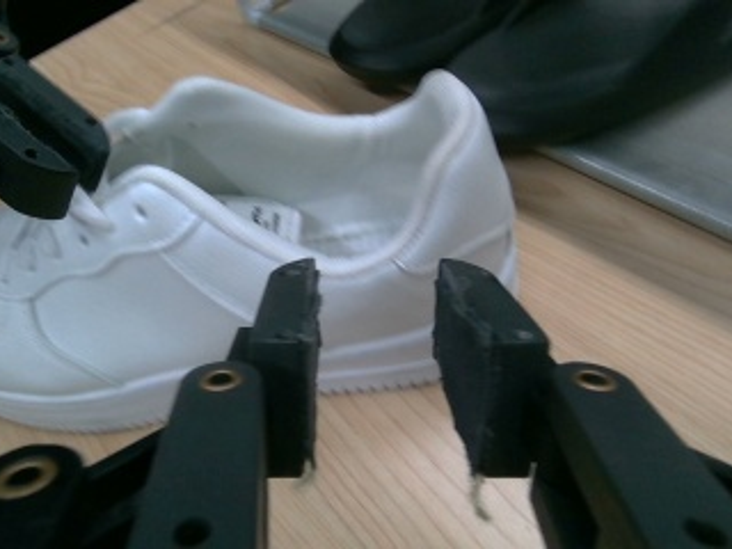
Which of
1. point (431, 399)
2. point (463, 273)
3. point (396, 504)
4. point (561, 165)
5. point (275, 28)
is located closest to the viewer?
point (463, 273)

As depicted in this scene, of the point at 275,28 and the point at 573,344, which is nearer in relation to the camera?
the point at 573,344

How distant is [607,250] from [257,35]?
322 millimetres

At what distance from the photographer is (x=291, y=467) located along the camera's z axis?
72 millimetres

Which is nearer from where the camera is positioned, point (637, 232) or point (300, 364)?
point (300, 364)

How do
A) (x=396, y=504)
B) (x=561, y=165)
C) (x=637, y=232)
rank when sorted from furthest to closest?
(x=561, y=165) > (x=637, y=232) > (x=396, y=504)

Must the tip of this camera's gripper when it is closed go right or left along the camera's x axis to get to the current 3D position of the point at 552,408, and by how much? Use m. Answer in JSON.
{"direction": "right", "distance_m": 0.024}

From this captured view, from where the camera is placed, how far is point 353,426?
0.20m

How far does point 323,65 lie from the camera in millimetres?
358

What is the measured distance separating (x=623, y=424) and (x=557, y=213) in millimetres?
195

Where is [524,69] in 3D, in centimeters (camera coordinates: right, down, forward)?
(8.0, -10.4, 25.6)

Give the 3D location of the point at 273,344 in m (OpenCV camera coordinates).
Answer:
(-0.013, 0.010, 0.070)

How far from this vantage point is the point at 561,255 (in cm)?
22.9

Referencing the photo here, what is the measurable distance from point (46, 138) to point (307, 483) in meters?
0.15

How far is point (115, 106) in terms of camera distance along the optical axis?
0.37 m

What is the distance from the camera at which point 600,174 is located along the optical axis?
0.25 m

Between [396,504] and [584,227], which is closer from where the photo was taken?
[396,504]

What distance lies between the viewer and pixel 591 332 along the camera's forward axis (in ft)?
0.67

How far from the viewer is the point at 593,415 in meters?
0.07

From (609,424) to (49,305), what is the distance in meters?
0.20

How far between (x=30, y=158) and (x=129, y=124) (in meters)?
0.06

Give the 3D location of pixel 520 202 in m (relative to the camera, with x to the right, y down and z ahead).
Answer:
(0.077, -0.036, 0.252)

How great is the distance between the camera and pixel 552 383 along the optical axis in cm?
7.4

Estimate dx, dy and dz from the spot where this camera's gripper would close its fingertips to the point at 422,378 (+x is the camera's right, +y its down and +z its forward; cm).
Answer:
(2.0, 3.5, 8.8)

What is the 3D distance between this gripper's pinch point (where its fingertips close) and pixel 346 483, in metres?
0.10

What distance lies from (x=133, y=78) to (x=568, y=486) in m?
0.43

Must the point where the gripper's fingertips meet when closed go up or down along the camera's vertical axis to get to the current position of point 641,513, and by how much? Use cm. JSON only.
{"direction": "down", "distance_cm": 1.8}
